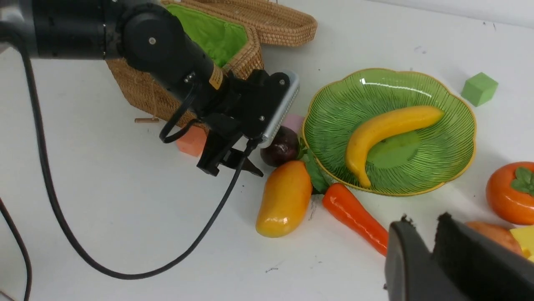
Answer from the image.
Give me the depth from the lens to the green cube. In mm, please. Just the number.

594

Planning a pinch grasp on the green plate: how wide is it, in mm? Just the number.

241

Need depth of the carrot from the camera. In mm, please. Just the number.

501

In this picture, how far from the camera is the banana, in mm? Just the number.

552

